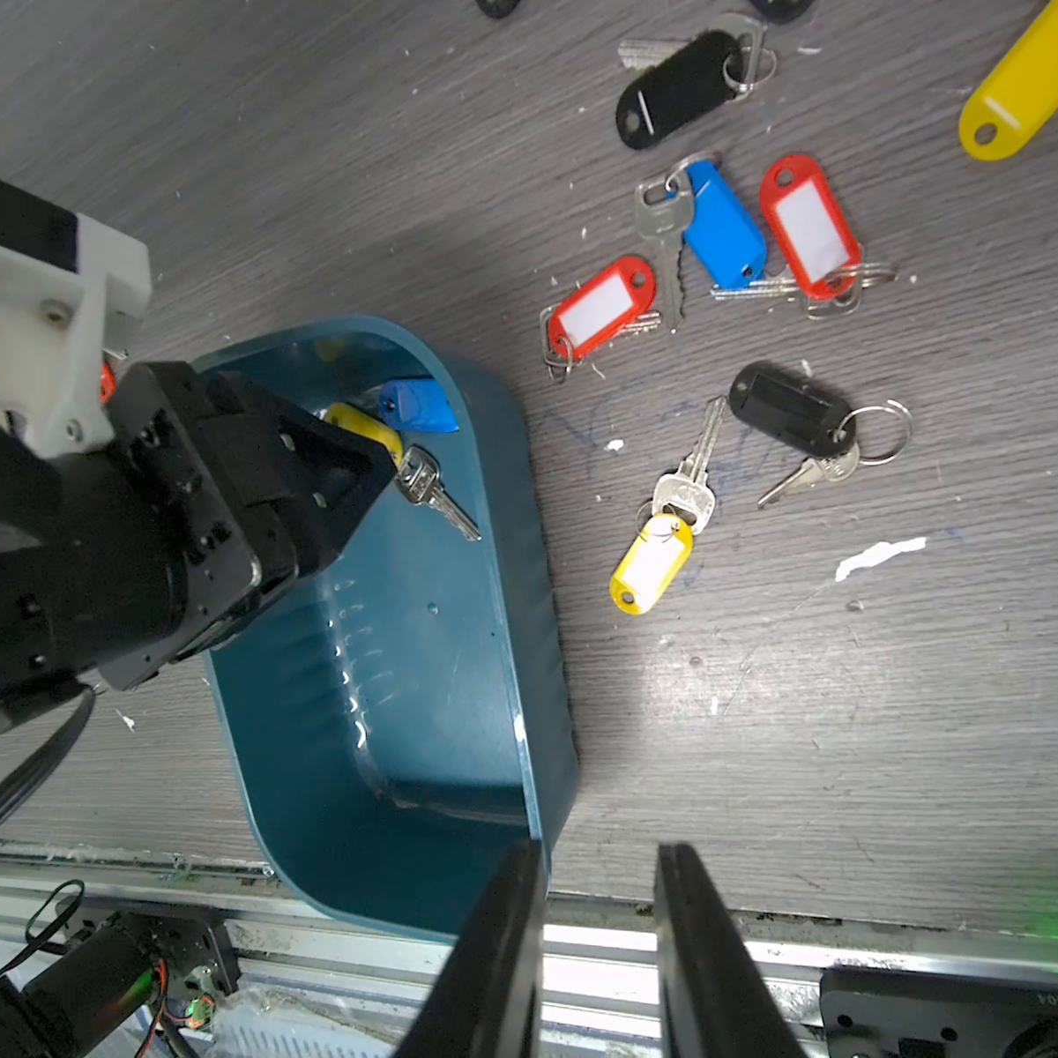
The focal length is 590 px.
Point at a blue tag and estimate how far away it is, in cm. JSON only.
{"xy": [726, 236], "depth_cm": 22.0}
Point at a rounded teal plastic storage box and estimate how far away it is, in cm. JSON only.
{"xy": [391, 696], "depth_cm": 32.8}
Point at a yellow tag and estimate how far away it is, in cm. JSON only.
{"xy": [990, 141], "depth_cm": 19.0}
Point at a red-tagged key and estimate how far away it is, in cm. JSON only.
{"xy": [802, 211], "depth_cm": 21.0}
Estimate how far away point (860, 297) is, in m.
0.212
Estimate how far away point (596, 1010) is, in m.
0.321
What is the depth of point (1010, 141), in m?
0.186
